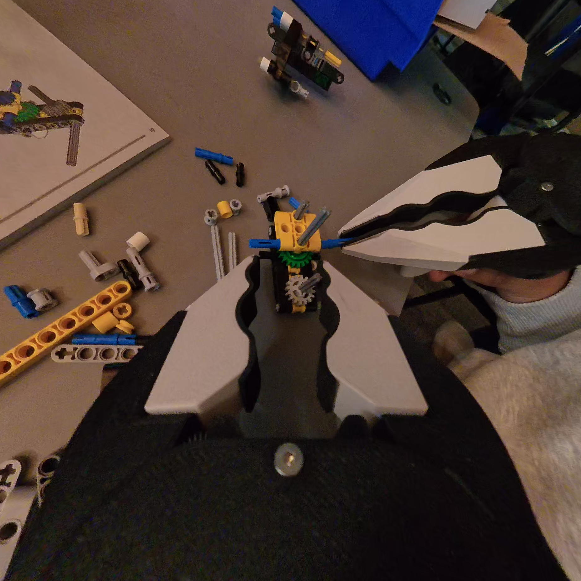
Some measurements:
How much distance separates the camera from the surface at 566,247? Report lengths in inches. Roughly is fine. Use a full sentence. The surface at 566,247 has a depth from the camera of 5 in.
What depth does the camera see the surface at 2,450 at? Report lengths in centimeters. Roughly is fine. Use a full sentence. Seen from the camera, the surface at 2,450 lies at a depth of 10 cm.
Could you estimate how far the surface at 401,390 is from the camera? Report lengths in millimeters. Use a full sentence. The distance from the camera to the surface at 401,390 is 68 mm.
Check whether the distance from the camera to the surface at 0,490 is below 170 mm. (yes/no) yes
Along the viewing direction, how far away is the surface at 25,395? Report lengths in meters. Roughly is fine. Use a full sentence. Looking through the camera, the surface at 25,395 is about 0.10 m away.
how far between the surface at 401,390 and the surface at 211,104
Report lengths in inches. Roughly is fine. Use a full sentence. The vector from the surface at 401,390 to the surface at 211,104 has a length of 8 in.
